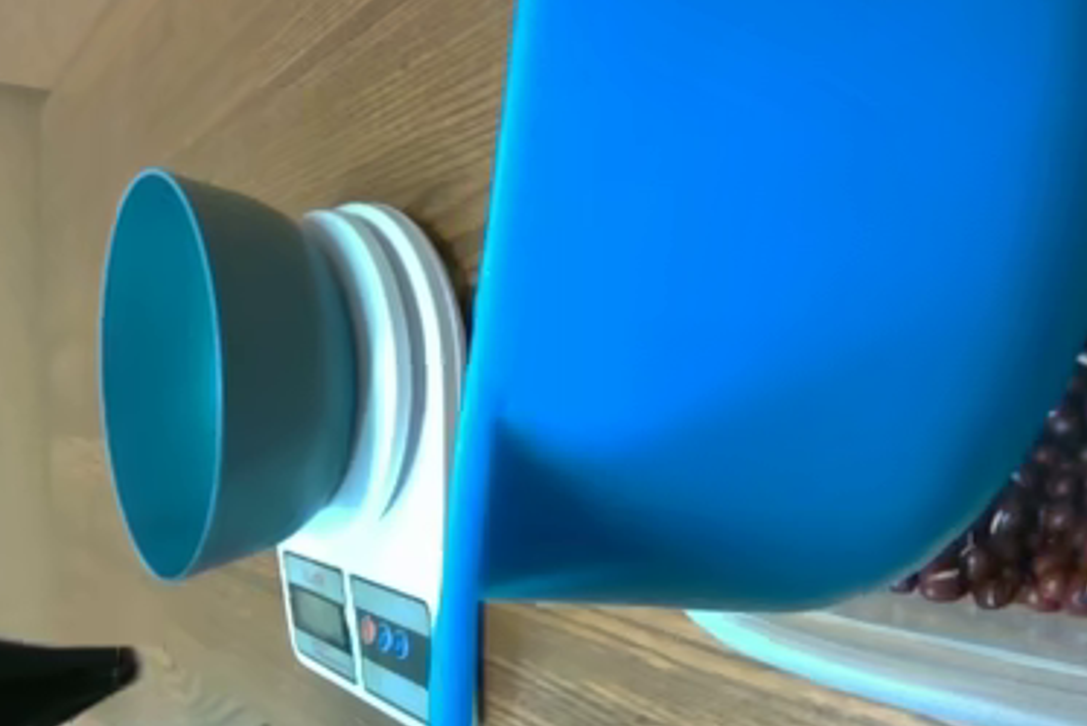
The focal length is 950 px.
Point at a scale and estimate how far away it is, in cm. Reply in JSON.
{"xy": [362, 558], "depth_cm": 41.4}
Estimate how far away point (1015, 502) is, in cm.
17.9
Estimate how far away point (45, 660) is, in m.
0.33
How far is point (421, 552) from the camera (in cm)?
37.3
